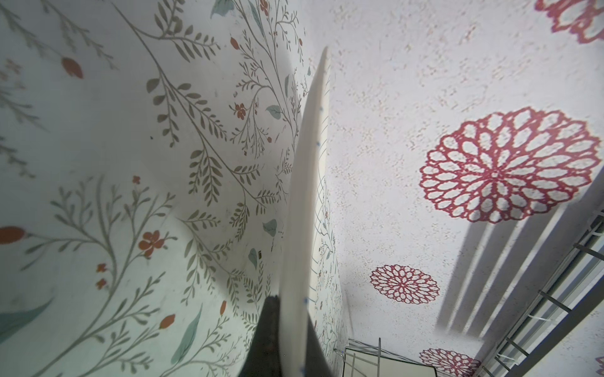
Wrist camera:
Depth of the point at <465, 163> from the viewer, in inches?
14
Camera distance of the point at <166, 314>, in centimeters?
13
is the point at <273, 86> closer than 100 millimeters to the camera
no
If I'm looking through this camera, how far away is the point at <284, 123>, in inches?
10
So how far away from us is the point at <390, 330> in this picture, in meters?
0.77
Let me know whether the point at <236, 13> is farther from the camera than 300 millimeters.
no
